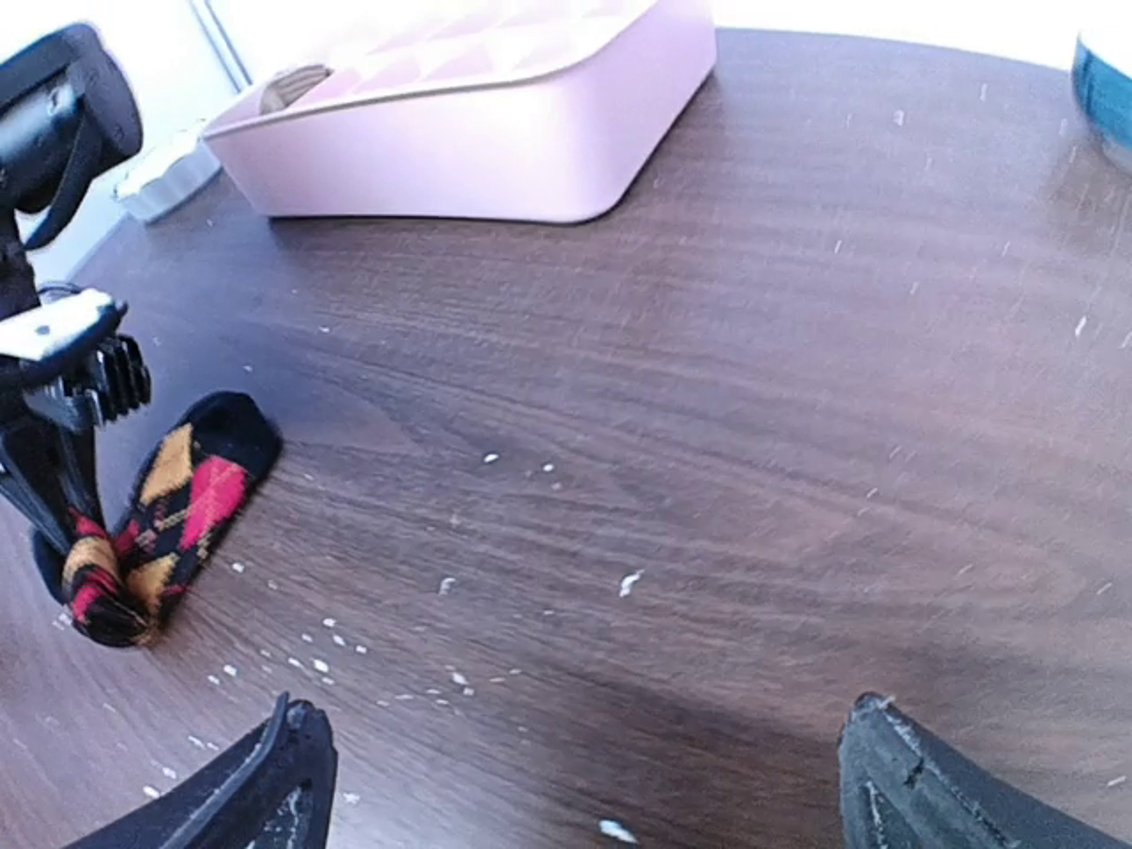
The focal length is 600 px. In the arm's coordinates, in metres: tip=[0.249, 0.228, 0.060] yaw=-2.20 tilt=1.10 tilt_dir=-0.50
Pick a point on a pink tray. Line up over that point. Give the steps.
Pink tray: pixel (520, 110)
Spot straight below the gripper: (639, 767)
Offset right in the picture ≈ -0.017 m
Offset up in the picture ≈ 0.221 m
Picture right, in the arm's axes = (cos(yaw), sin(yaw)) = (cos(-2.20), sin(-2.20)) = (-0.589, -0.808)
Picture up, in the arm's axes = (-sin(yaw), cos(yaw)) = (0.808, -0.589)
Move = offset right × picture right + offset up × picture up = -0.017 × (-0.589, -0.808) + 0.221 × (0.808, -0.589) = (0.189, -0.116) m
Goal = tip + move = (0.249, 0.228) + (0.189, -0.116) = (0.438, 0.112) m
Length of the move = √(0.189² + (-0.116)²) = 0.222 m
Already lined up (within 0.02 m)? 0.222 ≥ 0.02, so no
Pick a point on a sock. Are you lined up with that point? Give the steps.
Sock: pixel (124, 579)
Spot straight below the gripper: (639, 767)
Offset right in the picture ≈ -0.206 m
Offset up in the picture ≈ 0.058 m
Picture right, in the arm's axes = (cos(yaw), sin(yaw)) = (cos(-2.20), sin(-2.20)) = (-0.589, -0.808)
Picture up, in the arm's axes = (-sin(yaw), cos(yaw)) = (0.808, -0.589)
Move = offset right × picture right + offset up × picture up = -0.206 × (-0.589, -0.808) + 0.058 × (0.808, -0.589) = (0.168, 0.132) m
Goal = tip + move = (0.249, 0.228) + (0.168, 0.132) = (0.417, 0.360) m
Length of the move = √(0.168² + 0.132²) = 0.214 m
Lined up (within 0.02 m)? 0.214 ≥ 0.02, so no
